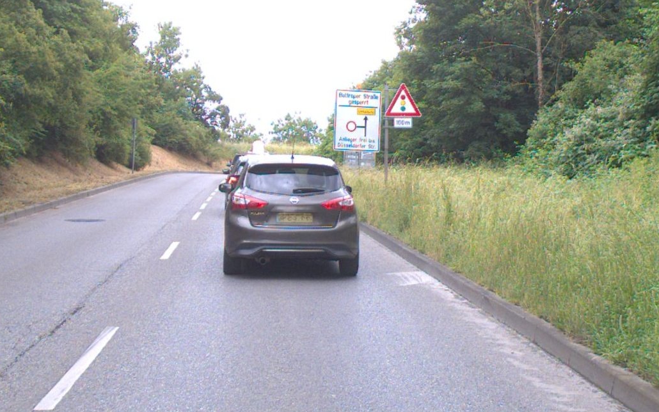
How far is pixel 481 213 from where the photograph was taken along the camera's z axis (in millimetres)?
14032

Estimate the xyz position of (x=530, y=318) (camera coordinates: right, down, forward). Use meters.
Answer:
(1.82, 0.97, 9.30)

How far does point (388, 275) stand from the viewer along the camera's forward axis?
13.7m

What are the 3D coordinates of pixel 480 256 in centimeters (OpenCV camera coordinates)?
(181, 57, 1231)

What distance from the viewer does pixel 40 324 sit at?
376 inches

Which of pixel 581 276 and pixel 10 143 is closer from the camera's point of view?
pixel 581 276

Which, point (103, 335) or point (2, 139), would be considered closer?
point (103, 335)

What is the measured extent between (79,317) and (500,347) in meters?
4.09

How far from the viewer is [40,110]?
30.2 metres

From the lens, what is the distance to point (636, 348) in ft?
23.4

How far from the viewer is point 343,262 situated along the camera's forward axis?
1407cm

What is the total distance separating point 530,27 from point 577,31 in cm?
197

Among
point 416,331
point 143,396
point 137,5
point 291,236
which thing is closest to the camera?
point 143,396

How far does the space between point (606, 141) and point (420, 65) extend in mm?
18515

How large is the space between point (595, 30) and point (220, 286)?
3264cm

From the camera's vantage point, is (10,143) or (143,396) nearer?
(143,396)

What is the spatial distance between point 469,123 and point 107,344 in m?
34.7

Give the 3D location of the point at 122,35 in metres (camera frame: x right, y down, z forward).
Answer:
(-10.06, -7.90, 50.53)

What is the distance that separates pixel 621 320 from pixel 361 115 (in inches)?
1091

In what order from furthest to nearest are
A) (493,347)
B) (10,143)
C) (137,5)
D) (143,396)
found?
(137,5), (10,143), (493,347), (143,396)

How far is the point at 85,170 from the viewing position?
43.3 meters

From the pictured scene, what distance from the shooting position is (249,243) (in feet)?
42.2

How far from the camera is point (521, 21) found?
43.2 metres
